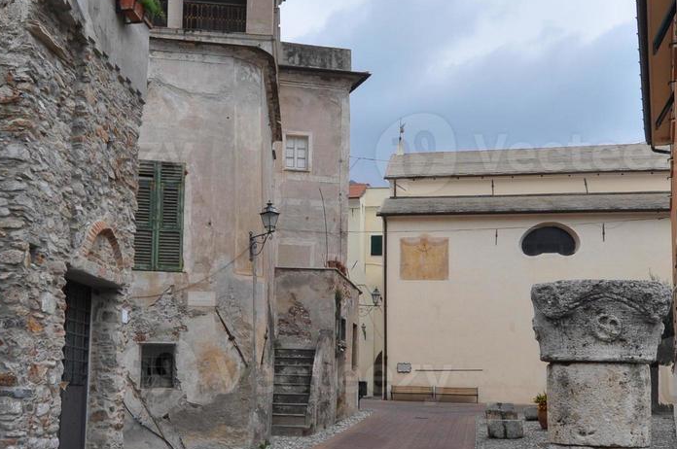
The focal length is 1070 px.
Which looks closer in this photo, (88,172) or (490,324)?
(88,172)

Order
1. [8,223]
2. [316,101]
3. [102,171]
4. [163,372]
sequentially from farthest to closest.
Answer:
1. [316,101]
2. [163,372]
3. [102,171]
4. [8,223]

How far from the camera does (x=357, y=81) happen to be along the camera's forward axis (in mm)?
27360

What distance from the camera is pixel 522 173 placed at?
118ft

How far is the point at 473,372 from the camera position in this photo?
32.6m

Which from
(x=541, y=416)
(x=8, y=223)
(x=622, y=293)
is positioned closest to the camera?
(x=622, y=293)

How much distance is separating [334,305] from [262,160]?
4.91 m

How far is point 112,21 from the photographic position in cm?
1079

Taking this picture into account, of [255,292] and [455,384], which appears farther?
[455,384]

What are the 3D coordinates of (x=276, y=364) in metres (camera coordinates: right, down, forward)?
(-1.23, 2.76, 21.14)

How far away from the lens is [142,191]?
16.6 metres

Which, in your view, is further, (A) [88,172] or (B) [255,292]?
(B) [255,292]

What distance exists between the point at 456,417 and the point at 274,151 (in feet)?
26.3

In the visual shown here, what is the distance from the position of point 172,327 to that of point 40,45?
27.5 ft

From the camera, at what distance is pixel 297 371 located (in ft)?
68.9

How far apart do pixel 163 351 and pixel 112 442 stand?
5777 millimetres

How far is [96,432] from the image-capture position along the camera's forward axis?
1080cm

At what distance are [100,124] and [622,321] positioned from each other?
6133 mm

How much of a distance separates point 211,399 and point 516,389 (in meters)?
17.4

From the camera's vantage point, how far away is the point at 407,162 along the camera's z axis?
3657 cm

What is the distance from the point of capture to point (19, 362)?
27.8ft

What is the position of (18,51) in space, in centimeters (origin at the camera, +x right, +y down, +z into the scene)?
(-262, -142, 855)

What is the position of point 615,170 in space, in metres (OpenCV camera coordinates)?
(8.99, -1.79, 36.15)
